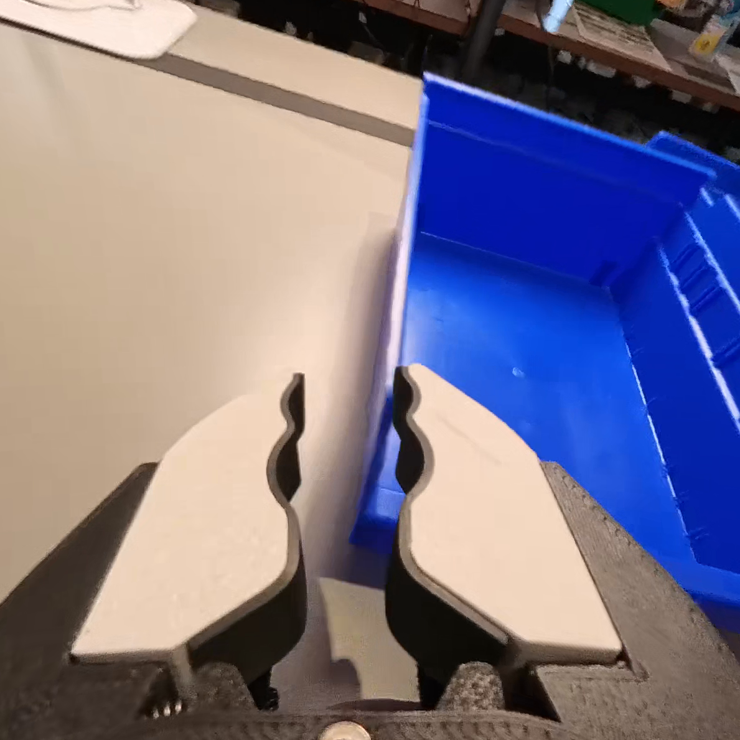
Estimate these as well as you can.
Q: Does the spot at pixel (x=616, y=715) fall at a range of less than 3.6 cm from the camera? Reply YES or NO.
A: NO.
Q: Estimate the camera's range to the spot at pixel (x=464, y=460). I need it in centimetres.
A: Around 9.4 cm.
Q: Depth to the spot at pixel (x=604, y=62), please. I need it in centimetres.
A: Around 157.0 cm.
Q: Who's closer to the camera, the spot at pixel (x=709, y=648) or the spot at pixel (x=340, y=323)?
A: The spot at pixel (x=709, y=648).
